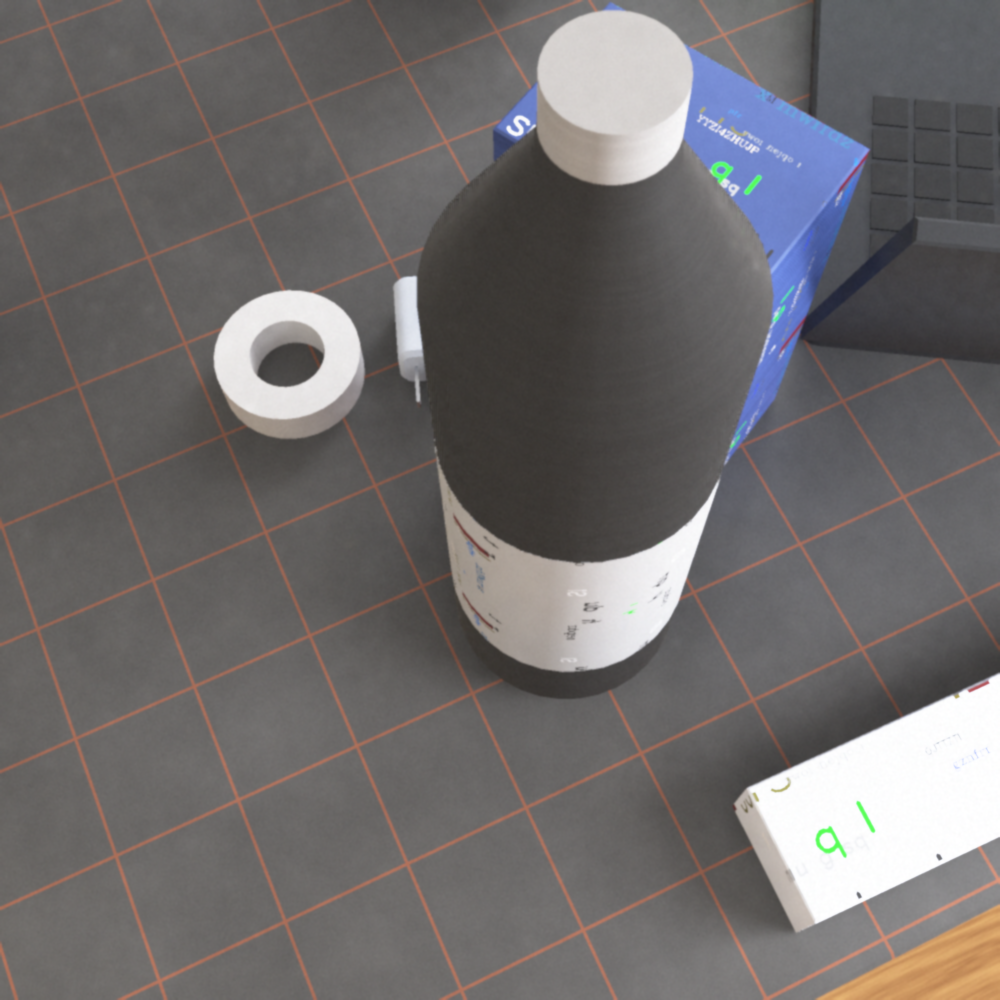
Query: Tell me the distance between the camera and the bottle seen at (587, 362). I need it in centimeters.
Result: approx. 30 cm
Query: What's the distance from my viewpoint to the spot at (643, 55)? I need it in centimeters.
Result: approx. 26 cm
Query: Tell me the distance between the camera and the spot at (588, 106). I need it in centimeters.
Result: approx. 26 cm
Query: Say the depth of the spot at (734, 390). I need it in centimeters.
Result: approx. 32 cm
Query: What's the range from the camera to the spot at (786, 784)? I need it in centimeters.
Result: approx. 48 cm
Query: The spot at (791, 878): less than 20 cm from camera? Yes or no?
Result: no
